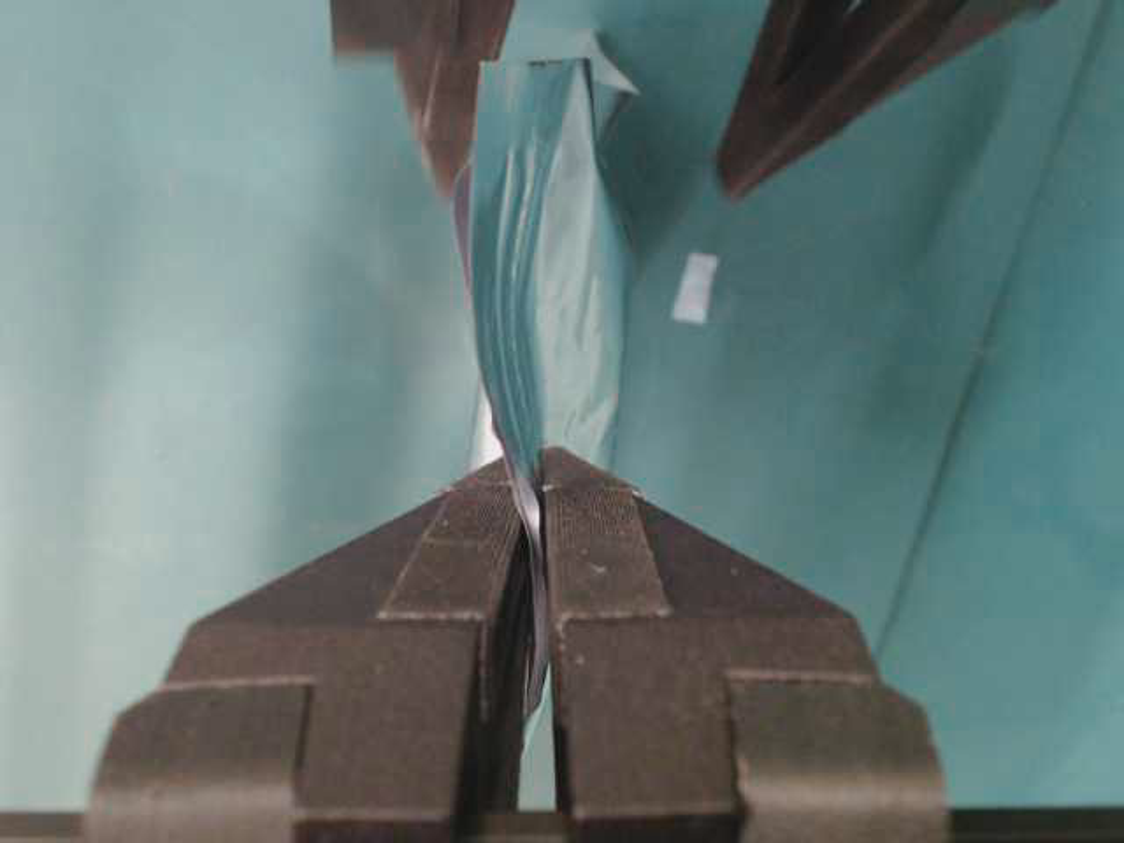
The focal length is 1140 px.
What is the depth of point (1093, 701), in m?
0.379
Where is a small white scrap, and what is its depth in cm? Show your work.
Position in the image: (692, 302)
Edge pixels: (688, 321), (702, 254)
Apparent span = sqrt((702 - 688)^2 + (321 - 254)^2) = 68 px
Actual span ≈ 1.8 cm
Depth = focal length * actual span / apparent span = 1140 * 1.8 / 68 = 30.2 cm
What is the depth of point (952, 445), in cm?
33.2
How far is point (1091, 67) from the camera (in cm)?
29.4
